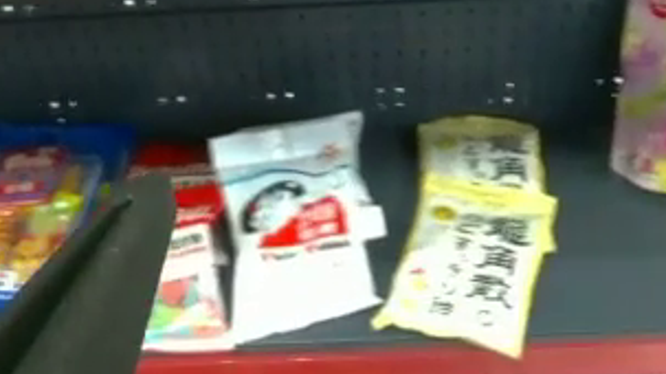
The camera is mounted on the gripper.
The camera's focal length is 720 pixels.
- Which is nearest the camera out of the spot at pixel (574,53) and the spot at pixel (315,300)?
= spot at pixel (315,300)
- Depth to the spot at pixel (390,122), please. Answer in cm. Digits only.
= 85.5
- what is distance of the spot at pixel (614,357) to the camera
Answer in cm. Digits only.
= 65.5
- Work out how far the spot at pixel (75,36) is from the camera's viewpoint. Answer in cm. Digits only.
= 79.3
- Tell me the distance between the camera and the spot at pixel (656,14). Answer in cm. Digits only.
= 68.8
- What's the distance from my viewpoint to the spot at pixel (609,225) in cm? Digits only.
= 73.5
- In the actual world, the spot at pixel (390,122) is how far from the spot at pixel (609,225) in cm? Digits only.
= 27.5
